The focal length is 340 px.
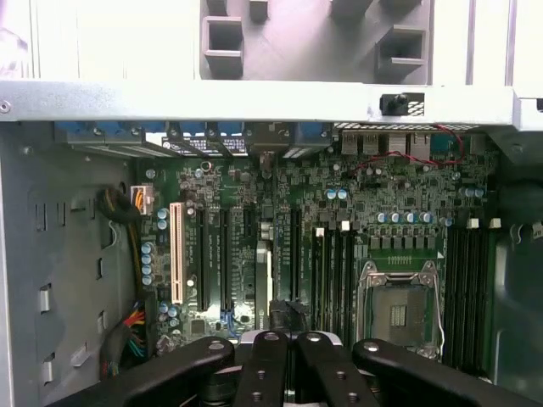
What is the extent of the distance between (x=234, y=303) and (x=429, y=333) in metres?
0.18

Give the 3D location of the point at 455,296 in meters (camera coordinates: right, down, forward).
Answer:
(0.170, 0.082, 0.306)

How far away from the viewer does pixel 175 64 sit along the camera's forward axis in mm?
298

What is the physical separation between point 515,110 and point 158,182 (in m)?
0.25

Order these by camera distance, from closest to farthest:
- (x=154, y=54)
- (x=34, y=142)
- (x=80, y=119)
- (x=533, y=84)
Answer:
(x=80, y=119)
(x=34, y=142)
(x=154, y=54)
(x=533, y=84)

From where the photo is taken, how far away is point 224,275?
11.65 inches

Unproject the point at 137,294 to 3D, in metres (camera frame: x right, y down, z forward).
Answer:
(-0.115, 0.076, 0.288)

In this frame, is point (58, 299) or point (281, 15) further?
point (281, 15)

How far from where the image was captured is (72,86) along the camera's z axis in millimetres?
136

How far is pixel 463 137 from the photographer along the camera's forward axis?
289mm

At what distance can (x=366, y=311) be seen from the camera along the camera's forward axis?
11.92 inches

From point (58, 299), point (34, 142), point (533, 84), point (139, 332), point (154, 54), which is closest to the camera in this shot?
point (34, 142)

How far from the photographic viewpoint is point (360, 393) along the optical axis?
2.94 inches

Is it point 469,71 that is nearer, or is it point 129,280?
point 129,280

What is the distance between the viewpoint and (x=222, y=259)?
11.63 inches

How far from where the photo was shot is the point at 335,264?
0.979 feet

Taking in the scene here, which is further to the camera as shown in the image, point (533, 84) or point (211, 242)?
point (533, 84)

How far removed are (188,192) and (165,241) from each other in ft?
0.16

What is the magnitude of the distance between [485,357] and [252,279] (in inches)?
9.11

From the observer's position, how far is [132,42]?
0.961 ft

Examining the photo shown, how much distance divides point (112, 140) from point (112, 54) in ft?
0.52

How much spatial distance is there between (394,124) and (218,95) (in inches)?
3.06

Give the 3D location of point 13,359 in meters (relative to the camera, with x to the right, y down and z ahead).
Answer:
(-0.117, 0.069, 0.150)
